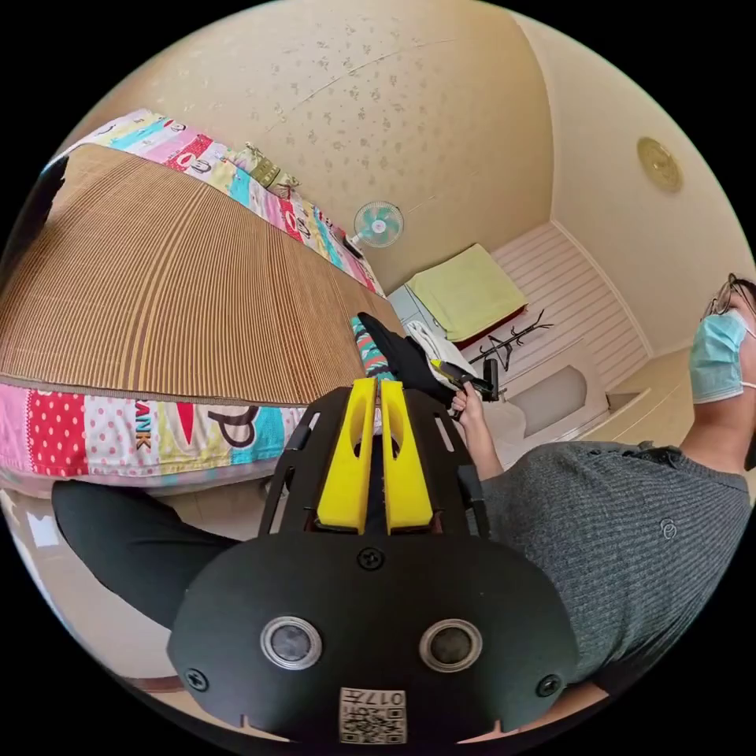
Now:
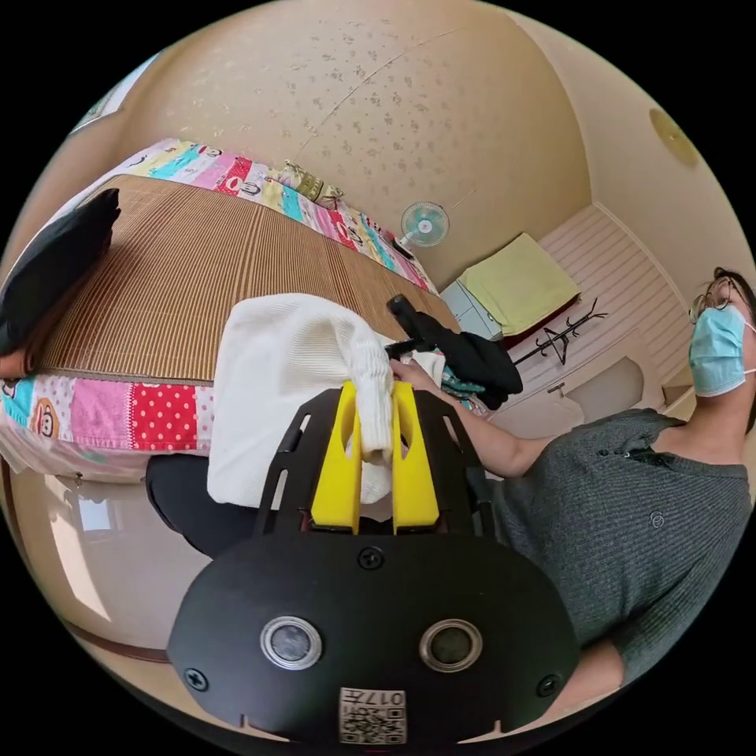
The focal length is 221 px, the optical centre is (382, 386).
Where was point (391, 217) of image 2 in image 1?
[345, 213]
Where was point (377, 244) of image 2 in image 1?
[326, 239]
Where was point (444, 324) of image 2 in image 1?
[389, 326]
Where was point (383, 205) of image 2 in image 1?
[338, 200]
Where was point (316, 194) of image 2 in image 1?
[270, 181]
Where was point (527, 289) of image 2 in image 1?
[474, 297]
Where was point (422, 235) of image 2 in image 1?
[375, 235]
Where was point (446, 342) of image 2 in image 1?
[389, 346]
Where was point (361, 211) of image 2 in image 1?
[315, 204]
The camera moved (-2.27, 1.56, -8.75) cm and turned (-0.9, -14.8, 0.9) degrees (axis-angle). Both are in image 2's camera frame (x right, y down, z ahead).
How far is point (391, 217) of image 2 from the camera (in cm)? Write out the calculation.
Same point in image 1: (345, 213)
Lens distortion: too large to triangulate
Estimated depth ≈ 170.8 cm
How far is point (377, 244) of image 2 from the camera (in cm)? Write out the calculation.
Same point in image 1: (326, 239)
Lens distortion: too large to triangulate
Estimated depth ≈ 143.9 cm
